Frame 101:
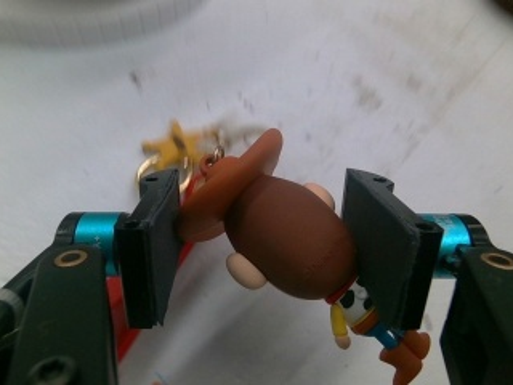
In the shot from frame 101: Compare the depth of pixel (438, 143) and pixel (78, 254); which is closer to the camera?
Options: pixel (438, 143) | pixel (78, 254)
pixel (78, 254)
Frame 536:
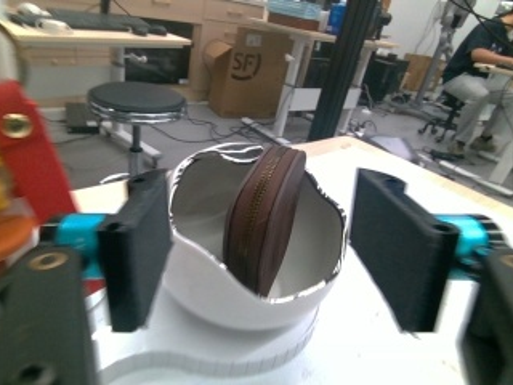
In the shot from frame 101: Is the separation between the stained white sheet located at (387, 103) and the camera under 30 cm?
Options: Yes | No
Yes
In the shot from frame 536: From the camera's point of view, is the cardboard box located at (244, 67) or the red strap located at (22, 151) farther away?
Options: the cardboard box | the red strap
the cardboard box
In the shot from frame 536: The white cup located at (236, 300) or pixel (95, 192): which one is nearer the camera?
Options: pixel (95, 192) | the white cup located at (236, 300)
the white cup located at (236, 300)
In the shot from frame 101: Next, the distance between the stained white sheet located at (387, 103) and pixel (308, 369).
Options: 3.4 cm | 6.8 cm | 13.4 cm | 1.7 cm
13.4 cm
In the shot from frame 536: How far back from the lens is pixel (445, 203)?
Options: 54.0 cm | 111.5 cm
54.0 cm
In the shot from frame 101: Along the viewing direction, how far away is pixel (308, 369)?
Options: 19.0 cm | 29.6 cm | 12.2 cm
12.2 cm
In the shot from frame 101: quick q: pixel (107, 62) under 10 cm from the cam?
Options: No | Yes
No
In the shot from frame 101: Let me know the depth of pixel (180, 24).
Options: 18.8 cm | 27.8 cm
18.8 cm
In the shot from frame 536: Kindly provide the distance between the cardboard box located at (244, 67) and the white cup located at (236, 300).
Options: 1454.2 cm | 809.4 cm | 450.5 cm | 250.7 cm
250.7 cm
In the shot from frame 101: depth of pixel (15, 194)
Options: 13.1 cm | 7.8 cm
13.1 cm
